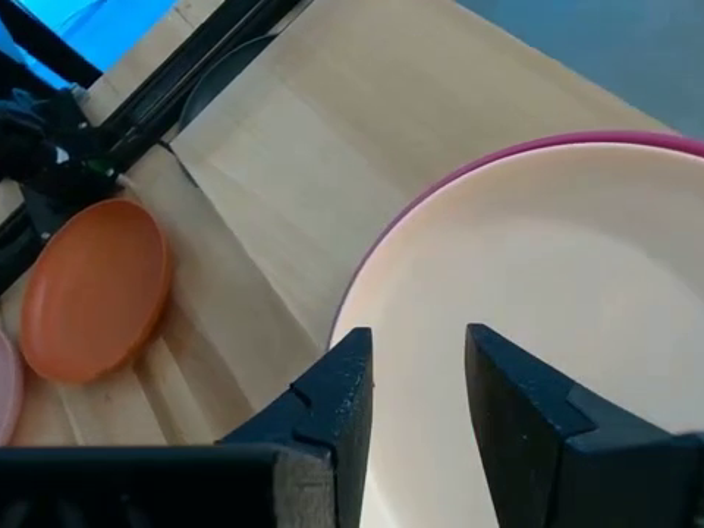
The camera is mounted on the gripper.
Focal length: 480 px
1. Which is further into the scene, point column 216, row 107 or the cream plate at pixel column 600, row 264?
point column 216, row 107
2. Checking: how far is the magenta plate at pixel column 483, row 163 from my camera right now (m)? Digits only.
0.198
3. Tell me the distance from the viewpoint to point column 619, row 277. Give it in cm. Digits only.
17.6
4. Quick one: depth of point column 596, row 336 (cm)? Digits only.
17.4
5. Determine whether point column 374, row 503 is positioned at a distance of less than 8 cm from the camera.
nope
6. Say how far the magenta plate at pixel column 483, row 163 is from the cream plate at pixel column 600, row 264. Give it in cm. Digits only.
6.2
